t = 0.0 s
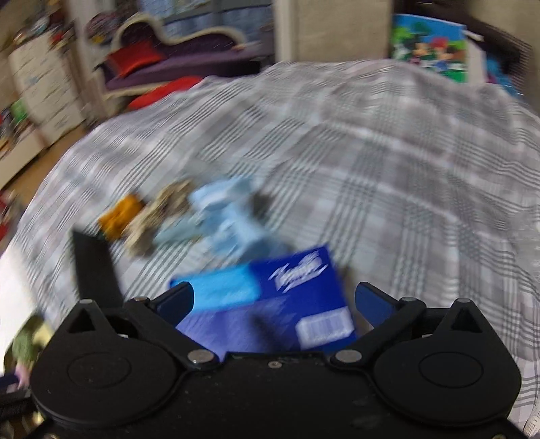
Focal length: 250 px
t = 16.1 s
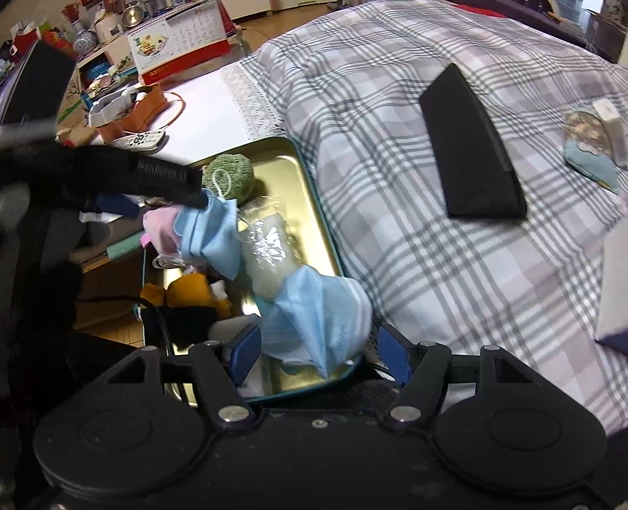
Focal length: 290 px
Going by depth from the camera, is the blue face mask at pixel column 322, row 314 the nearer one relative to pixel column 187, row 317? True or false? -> true
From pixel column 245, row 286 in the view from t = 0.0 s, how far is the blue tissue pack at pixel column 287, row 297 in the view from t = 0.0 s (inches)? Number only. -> 1.4
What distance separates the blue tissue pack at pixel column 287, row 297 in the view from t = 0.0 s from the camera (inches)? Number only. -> 7.6
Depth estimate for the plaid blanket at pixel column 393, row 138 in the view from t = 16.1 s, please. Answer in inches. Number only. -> 10.0
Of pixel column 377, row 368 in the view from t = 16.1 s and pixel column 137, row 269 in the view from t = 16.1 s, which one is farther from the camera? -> pixel column 137, row 269 in the view from t = 16.1 s
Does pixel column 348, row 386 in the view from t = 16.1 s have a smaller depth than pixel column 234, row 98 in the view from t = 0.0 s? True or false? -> true
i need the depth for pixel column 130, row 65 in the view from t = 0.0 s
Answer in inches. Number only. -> 56.7
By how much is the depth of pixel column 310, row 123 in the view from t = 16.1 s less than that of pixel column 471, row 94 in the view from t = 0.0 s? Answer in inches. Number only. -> 5.7
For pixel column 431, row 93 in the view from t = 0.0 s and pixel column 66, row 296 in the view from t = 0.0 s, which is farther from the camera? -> pixel column 431, row 93 in the view from t = 0.0 s
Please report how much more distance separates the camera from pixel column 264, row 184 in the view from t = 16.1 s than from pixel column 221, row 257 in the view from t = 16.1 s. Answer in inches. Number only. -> 4.3
